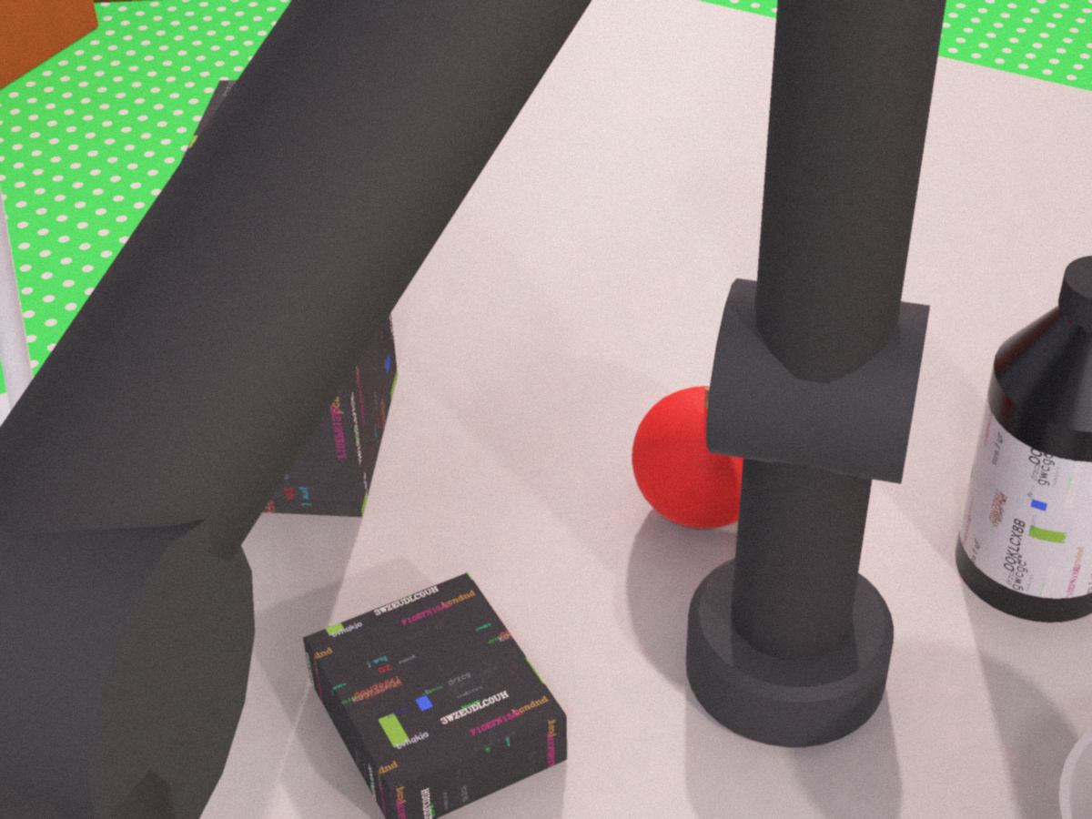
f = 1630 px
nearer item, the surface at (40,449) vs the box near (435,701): the surface at (40,449)
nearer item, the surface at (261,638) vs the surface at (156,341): the surface at (156,341)
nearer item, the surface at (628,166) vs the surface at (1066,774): the surface at (1066,774)
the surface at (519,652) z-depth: 25 in
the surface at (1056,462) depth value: 24 in
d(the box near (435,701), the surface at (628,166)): 17 in
